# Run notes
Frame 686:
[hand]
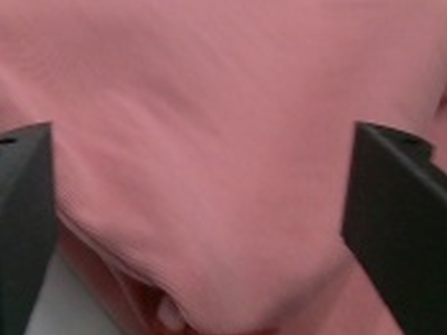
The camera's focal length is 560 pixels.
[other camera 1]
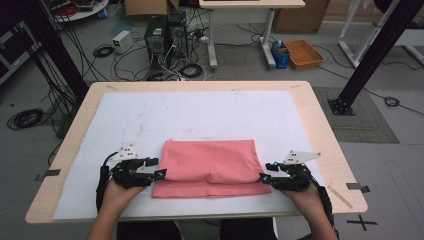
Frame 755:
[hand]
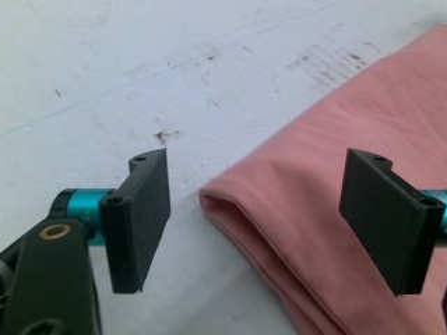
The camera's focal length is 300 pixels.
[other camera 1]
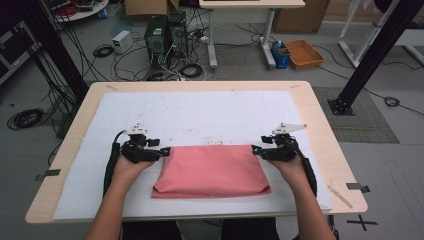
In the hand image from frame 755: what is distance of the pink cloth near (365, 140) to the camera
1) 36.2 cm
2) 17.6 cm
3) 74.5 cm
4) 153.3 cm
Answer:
2)
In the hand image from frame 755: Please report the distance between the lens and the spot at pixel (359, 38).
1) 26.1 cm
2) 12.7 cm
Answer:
1)
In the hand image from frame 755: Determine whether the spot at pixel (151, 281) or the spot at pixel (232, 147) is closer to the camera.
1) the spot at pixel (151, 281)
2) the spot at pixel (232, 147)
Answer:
1)
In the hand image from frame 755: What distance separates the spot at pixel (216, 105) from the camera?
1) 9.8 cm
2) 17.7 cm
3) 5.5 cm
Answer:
2)
